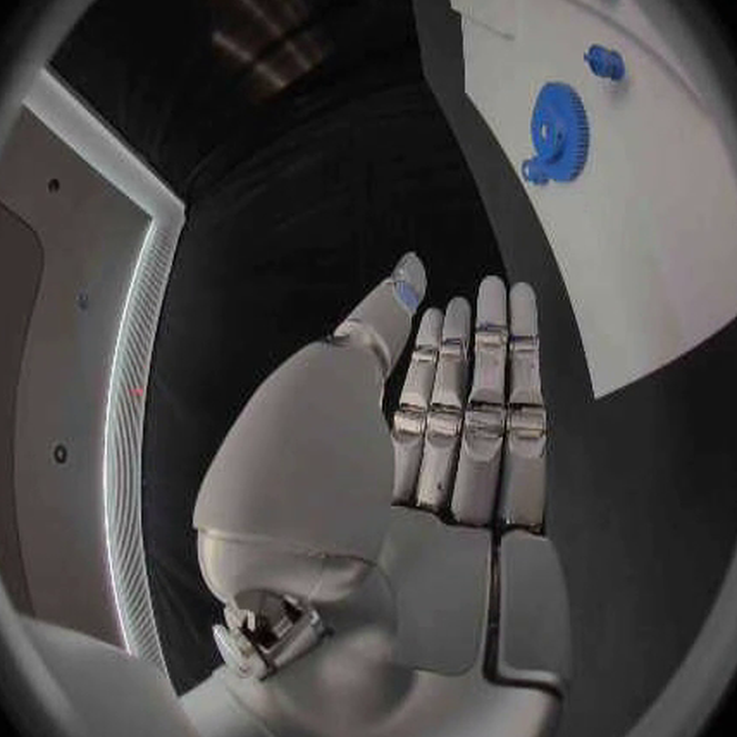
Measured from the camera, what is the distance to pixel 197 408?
2.920 feet

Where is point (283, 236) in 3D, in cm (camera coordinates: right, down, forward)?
(-35.4, -44.0, 86.8)

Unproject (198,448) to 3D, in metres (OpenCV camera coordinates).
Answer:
(-0.770, 0.292, 0.864)

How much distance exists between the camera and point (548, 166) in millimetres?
131

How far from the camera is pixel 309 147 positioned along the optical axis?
0.908 metres

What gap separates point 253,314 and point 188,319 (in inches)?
19.83

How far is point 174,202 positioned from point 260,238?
96.7cm

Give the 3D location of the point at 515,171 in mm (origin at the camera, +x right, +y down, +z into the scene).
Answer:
(174, -186, 203)

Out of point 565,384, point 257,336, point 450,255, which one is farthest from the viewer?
point 257,336

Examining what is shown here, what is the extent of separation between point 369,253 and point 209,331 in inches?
30.85

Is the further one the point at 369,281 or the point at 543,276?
the point at 369,281

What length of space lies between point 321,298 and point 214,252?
2.441 feet

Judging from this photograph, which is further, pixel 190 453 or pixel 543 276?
pixel 190 453

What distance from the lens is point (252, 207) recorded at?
961mm

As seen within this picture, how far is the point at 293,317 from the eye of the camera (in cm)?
79.8

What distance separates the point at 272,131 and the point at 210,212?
528 mm

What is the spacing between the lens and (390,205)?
0.747 meters

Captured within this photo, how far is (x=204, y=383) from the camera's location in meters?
0.893

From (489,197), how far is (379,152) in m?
0.703

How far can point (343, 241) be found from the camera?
78.1 centimetres

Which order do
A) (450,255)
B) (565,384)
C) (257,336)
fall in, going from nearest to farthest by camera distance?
(565,384)
(450,255)
(257,336)

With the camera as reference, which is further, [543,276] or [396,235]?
[396,235]

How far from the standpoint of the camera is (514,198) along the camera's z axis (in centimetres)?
23.3
